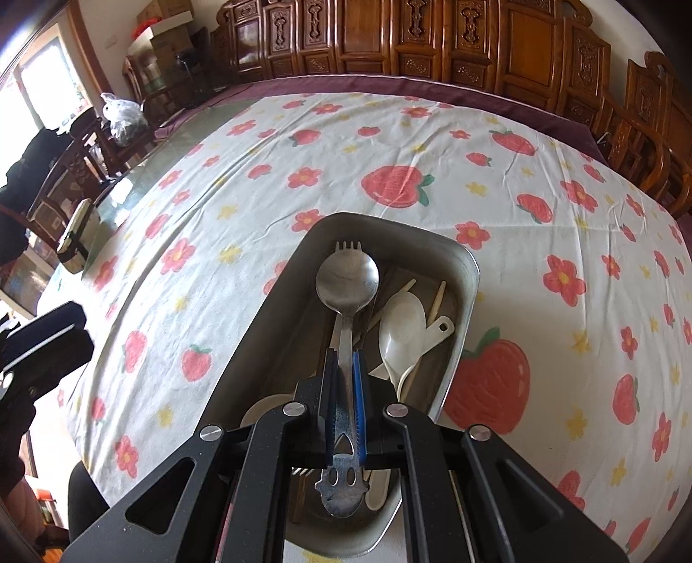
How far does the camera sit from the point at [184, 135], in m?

0.524 metres.

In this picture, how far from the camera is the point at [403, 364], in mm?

158 millimetres.

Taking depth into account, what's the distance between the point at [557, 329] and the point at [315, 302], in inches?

8.4 inches.

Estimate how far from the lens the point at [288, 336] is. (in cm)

20.1 centimetres.

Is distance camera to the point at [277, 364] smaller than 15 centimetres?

No.

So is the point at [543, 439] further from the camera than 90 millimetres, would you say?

Yes.

